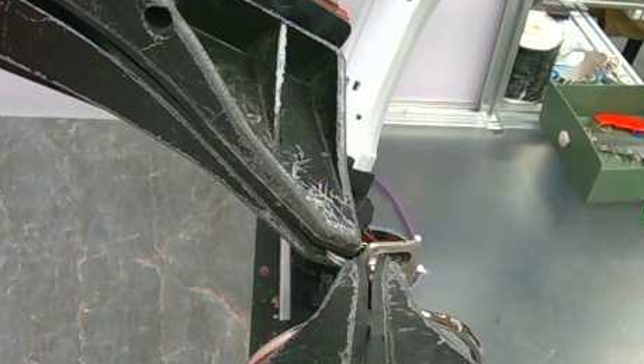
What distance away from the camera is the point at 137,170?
73.8 cm

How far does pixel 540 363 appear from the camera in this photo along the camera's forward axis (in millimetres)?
559

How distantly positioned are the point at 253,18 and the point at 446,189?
1.901 ft

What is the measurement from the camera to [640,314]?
0.609 meters

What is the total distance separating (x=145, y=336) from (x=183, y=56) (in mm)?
449

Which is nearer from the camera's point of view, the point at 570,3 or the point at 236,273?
the point at 236,273

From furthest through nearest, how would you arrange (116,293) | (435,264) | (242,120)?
(435,264), (116,293), (242,120)

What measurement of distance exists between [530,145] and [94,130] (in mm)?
575

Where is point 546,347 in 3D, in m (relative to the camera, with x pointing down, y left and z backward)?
(0.163, -0.221, -0.574)

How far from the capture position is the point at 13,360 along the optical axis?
542 mm

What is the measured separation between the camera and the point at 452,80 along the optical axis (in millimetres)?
852

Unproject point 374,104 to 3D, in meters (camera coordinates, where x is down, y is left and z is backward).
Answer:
(-0.065, -0.046, -0.516)

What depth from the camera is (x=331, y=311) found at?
4.29 inches

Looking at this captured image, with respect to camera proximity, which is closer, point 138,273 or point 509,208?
point 138,273

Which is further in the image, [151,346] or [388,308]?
[151,346]

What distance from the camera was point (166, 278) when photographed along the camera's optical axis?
2.027 ft

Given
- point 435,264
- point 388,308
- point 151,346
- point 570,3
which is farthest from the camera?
point 570,3

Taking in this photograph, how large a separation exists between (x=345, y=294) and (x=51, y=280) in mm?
562

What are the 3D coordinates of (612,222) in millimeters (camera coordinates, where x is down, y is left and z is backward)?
(50, -357, -713)

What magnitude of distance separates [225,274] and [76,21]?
1.538ft

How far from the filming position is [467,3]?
77.5 cm

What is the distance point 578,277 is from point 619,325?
6.8 cm

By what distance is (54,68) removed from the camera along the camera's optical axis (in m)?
0.183
